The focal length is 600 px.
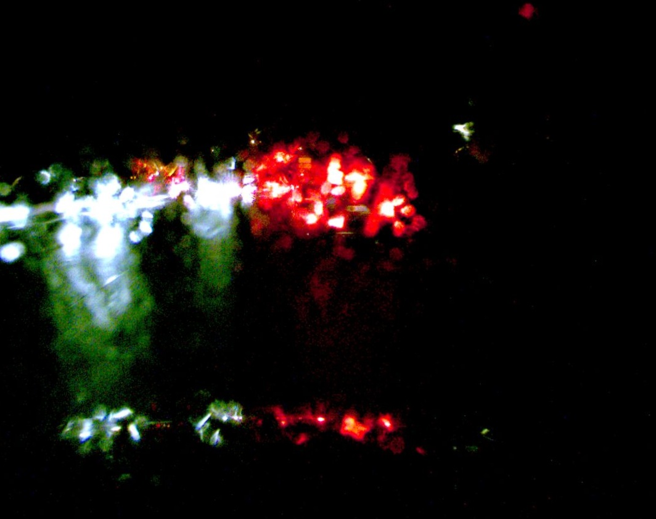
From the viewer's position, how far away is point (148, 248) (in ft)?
45.2

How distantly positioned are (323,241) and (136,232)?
291 inches

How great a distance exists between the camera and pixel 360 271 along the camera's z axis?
10696mm

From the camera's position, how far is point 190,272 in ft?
34.2

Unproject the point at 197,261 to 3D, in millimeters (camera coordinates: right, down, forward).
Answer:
(-2627, 50, 11785)

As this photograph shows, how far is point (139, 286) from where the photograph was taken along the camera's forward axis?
8863 millimetres

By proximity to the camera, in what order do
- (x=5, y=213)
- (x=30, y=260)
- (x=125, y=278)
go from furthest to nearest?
(x=5, y=213)
(x=30, y=260)
(x=125, y=278)

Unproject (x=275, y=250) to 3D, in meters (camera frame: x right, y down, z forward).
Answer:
(-1.22, -0.21, 13.50)

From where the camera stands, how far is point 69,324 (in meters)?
6.47

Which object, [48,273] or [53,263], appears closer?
[48,273]

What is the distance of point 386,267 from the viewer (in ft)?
36.2

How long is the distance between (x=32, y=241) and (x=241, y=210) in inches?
1263

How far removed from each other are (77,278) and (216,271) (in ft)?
7.72

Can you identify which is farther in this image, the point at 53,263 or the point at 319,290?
the point at 53,263

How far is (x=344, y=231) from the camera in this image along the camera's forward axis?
1302 centimetres

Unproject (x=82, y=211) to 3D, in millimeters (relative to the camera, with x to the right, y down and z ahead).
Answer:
(-9729, -1784, 22617)

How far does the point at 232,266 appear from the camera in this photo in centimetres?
1099

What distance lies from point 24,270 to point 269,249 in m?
5.69

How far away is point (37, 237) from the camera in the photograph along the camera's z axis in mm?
16474

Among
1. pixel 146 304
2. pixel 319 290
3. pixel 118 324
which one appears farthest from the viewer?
pixel 319 290

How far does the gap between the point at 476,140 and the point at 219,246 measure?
11.2 m

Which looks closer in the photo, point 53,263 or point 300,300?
point 300,300

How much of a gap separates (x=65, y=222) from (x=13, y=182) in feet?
169
